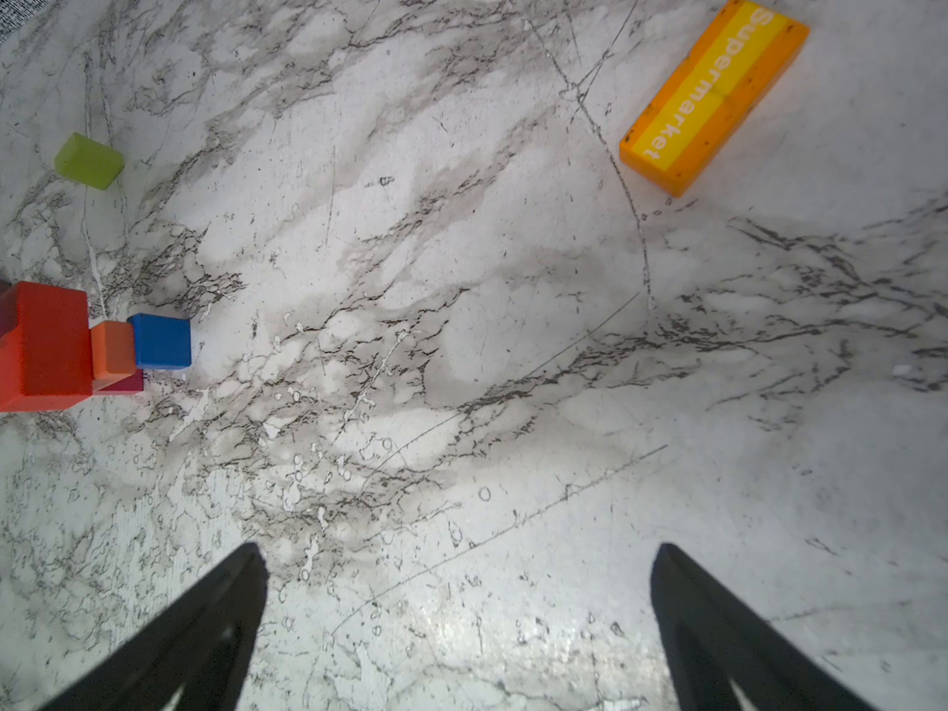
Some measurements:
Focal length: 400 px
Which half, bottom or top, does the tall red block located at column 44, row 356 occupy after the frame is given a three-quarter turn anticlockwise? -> Top.
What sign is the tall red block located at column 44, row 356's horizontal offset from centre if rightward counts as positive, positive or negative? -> Negative.
